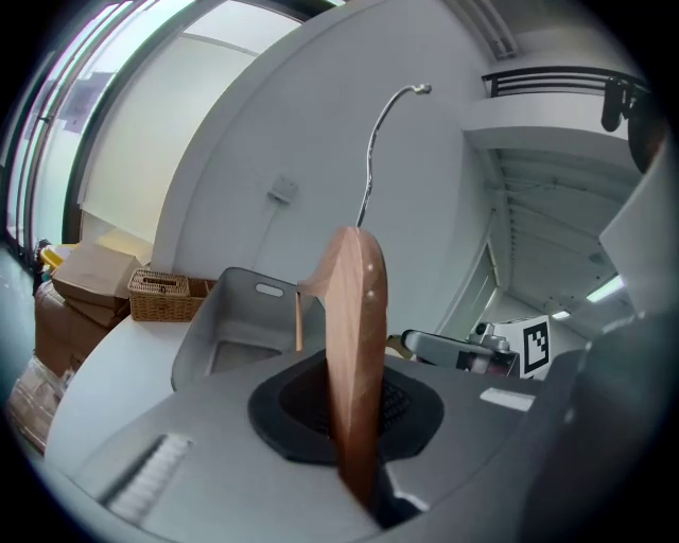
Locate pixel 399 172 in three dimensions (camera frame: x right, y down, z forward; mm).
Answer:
(300, -495, 709)

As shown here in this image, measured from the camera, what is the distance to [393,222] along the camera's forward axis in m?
0.801

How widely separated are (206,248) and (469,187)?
5.861 feet

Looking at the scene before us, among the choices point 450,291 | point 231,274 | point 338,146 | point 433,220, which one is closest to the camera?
point 231,274

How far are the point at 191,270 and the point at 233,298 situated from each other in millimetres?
268

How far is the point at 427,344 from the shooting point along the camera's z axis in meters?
0.158

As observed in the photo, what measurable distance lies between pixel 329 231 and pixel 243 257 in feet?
1.188

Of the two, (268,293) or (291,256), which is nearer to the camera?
(268,293)

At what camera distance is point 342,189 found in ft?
2.073

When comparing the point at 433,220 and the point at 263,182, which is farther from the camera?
the point at 433,220

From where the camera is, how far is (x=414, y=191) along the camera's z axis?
792 mm

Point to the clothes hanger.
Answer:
[355,317]

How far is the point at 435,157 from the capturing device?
2.550 feet

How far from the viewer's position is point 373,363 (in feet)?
0.215

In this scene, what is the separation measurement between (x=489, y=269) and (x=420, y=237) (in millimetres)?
3074

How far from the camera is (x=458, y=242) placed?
122.0cm

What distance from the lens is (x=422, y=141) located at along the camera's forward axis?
698 millimetres

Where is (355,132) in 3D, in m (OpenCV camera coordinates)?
(0.068, -0.592, 0.558)
